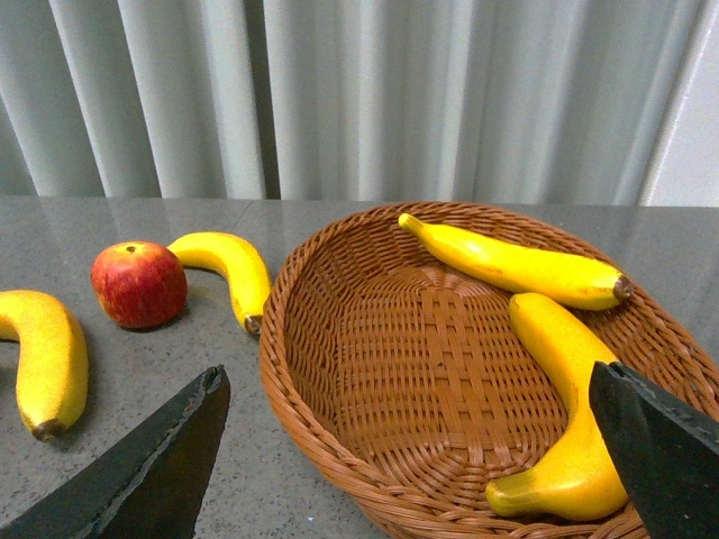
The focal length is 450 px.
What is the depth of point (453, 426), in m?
0.274
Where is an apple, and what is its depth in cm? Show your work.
Pixel: (138, 280)
Endpoints: (129, 241), (150, 326)
Span in the image = sqrt((150 - 129)^2 + (326 - 241)^2) = 88 px
Physical span ≈ 7.2 cm
Depth = focal length * physical span / span in the image = 450 * 7.2 / 88 = 36.8 cm
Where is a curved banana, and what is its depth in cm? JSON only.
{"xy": [573, 483], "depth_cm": 20.1}
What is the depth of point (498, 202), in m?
0.673
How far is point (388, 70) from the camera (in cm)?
57.9
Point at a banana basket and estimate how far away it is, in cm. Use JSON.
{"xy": [400, 378], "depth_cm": 30.7}
